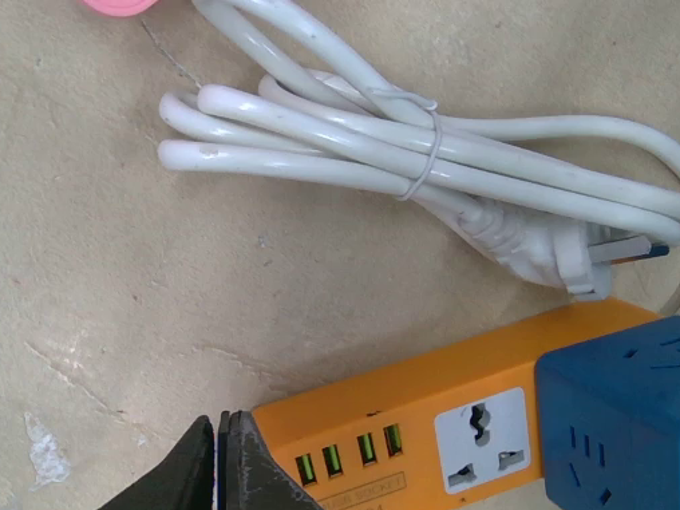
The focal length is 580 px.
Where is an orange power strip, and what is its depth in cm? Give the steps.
Pixel: (355, 434)
Opposite edges: (449, 347), (497, 493)
Size in pixels = √((497 - 449)² + (493 - 347)²) = 154 px
Real size ≈ 5.5 cm
Depth = focal length × real size / size in pixels = 580 × 5.5 / 154 = 20.7 cm
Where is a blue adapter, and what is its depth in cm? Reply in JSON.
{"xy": [679, 398], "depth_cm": 15.1}
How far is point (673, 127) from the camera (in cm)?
21.3
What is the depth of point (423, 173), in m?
0.17
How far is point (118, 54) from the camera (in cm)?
17.4
